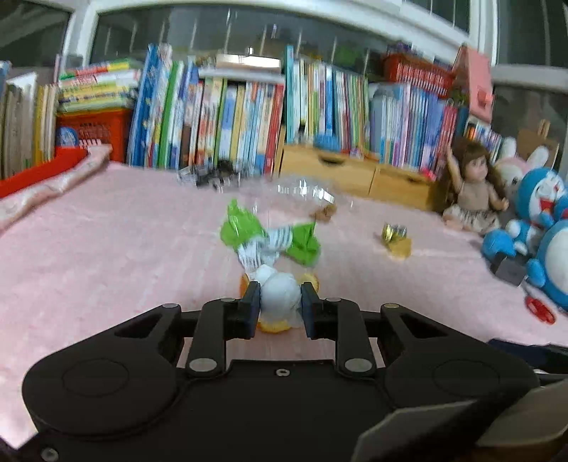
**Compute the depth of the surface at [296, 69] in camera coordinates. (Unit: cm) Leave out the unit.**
56.1

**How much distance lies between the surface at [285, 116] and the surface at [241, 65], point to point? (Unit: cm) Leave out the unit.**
16.5

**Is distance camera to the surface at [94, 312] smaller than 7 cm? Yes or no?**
No.

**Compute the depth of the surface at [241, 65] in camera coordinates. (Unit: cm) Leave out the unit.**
53.5

